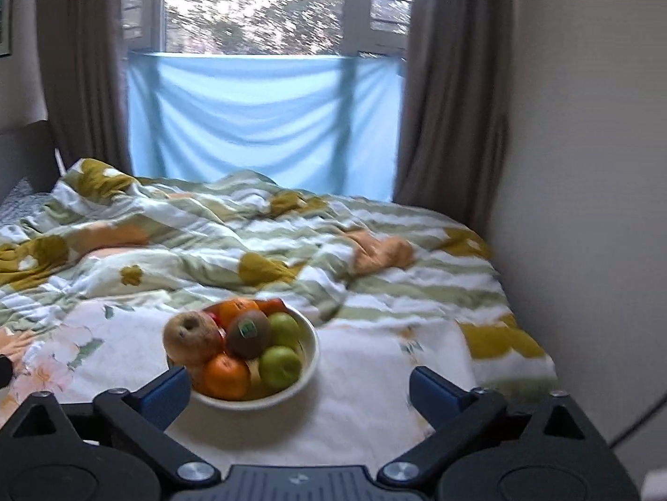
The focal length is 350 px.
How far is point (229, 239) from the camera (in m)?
1.000
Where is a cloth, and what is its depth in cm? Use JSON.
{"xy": [79, 32], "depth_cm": 101.5}
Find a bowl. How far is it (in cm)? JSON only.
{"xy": [311, 342], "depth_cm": 45.9}
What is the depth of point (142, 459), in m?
0.063
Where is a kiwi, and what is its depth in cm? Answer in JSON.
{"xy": [249, 334], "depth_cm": 40.9}
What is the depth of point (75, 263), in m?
0.958
